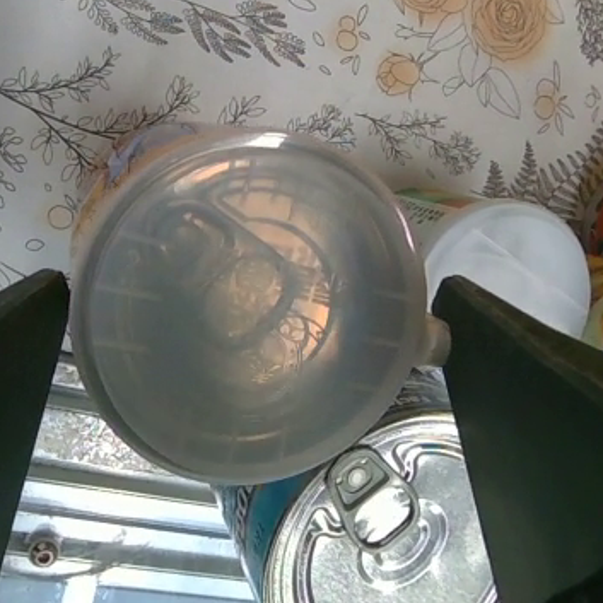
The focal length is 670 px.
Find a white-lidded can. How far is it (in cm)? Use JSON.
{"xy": [513, 246], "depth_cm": 21.5}
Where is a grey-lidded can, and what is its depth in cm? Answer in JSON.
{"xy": [376, 528], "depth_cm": 17.0}
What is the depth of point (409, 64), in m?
0.271
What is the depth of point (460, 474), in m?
0.175
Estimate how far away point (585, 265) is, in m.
0.223
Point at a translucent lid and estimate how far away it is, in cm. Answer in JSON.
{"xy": [246, 318], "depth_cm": 12.1}
